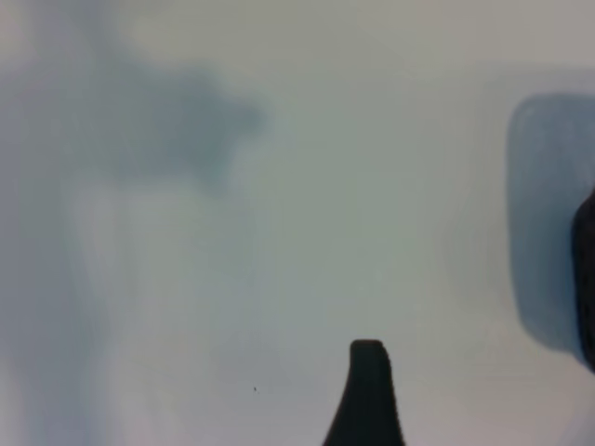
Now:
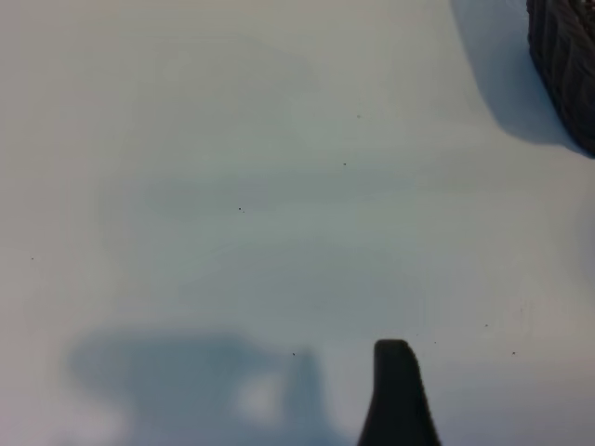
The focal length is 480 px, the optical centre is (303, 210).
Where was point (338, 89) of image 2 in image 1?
[354, 287]
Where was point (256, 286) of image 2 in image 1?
out of view
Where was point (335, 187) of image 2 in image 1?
[333, 407]
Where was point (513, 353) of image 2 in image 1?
out of view
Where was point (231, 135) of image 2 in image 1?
[241, 332]
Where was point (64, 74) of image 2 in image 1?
[63, 222]
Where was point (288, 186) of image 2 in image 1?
[291, 401]
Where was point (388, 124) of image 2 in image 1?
[393, 338]
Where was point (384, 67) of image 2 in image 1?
[402, 263]
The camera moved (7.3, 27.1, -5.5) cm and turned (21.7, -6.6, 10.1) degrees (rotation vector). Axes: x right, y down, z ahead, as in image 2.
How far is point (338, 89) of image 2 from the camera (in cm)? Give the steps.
Match in image 1: (354, 287)
Lens distortion: small
Without the rotation = (354, 287) rotated by (-21.7, 6.6, -10.1) degrees = (456, 482)
Disparity in y = 482 - 89 = 393 px
Pixels from centre = 482 - 210 = 272 px
Depth = (focal length * move down - pixels from centre * move ahead) / disparity = (480 * 27.1 - 272 * (-5.5)) / 393 = (13008 - (-1496)) / 393 = 14504 / 393 = 36.9 cm
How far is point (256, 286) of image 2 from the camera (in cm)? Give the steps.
Match in image 1: out of view, so can't triangulate
Depth ~ 29.3 cm
